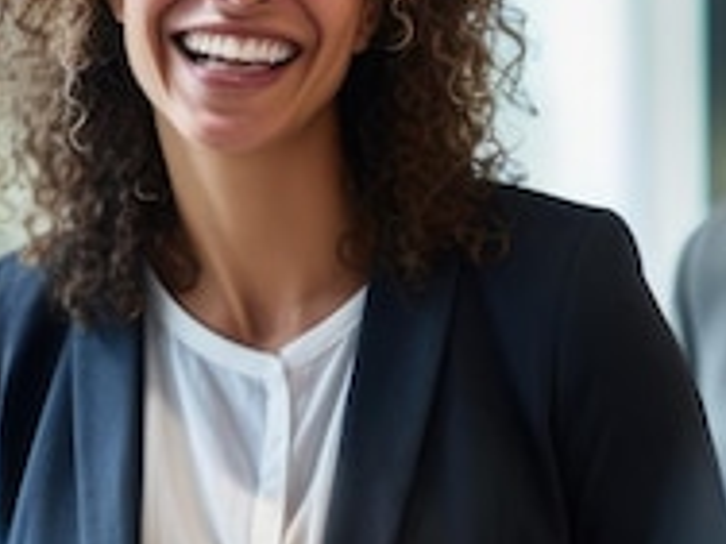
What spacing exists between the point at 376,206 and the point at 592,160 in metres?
3.97

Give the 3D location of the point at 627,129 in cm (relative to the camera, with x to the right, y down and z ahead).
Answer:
(54, -29, 634)

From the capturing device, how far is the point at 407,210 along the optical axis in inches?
93.4

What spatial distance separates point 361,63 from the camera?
8.10 ft

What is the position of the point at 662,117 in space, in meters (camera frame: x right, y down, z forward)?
(0.61, -0.31, 6.34)

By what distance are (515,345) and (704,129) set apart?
4078 mm

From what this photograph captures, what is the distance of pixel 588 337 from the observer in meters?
2.27

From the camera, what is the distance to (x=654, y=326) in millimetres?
2307

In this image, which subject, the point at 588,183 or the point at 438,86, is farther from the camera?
the point at 588,183

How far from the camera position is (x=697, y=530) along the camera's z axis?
225cm

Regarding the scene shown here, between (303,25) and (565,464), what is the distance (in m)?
0.38

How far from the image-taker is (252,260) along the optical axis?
7.88 ft

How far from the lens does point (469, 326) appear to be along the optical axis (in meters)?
2.32

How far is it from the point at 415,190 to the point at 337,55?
4.7 inches

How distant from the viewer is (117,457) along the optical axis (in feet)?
7.62

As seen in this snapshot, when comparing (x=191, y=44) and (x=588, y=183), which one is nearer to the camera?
(x=191, y=44)

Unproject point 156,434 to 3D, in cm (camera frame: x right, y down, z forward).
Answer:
(-16, 12, 235)

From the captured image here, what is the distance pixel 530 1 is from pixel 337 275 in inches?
140

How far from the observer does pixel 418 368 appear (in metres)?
2.29

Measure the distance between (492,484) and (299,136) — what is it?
0.33m

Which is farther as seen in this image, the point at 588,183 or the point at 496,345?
the point at 588,183
